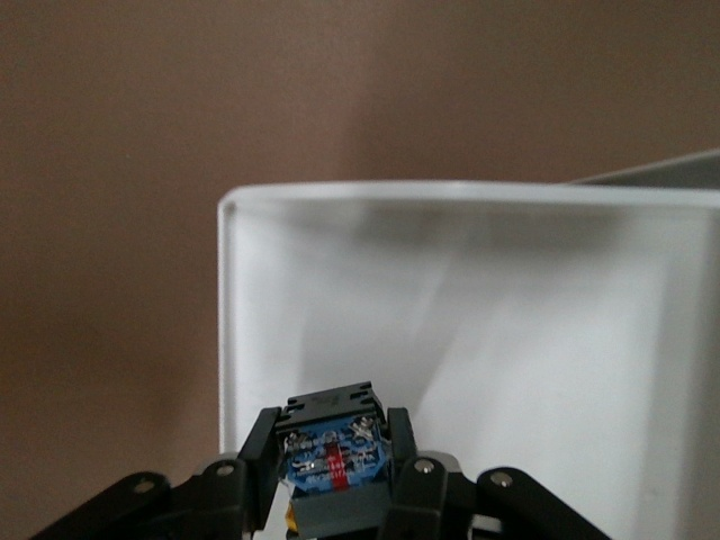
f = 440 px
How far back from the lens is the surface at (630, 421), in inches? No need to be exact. Roughly 7 in from the viewpoint.
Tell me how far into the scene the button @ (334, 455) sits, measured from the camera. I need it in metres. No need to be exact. It's about 0.13 m away.
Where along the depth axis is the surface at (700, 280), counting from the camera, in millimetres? The surface at (700, 280) sits about 179 mm away.
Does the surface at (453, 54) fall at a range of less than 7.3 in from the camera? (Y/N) N
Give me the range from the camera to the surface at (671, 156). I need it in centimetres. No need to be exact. The depth is 33 cm.
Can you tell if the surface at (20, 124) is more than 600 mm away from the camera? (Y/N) N
